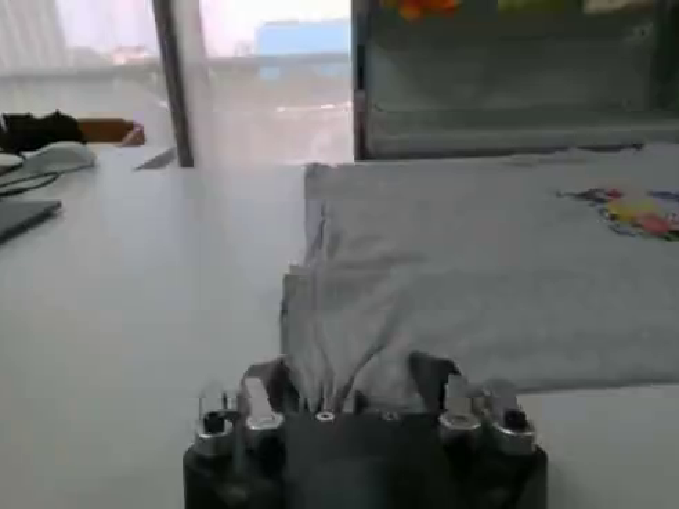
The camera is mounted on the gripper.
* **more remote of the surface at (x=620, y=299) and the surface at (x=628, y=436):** the surface at (x=620, y=299)
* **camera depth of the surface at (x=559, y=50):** 1443 mm
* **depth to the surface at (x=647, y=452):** 177 mm
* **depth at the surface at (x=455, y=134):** 1159 mm
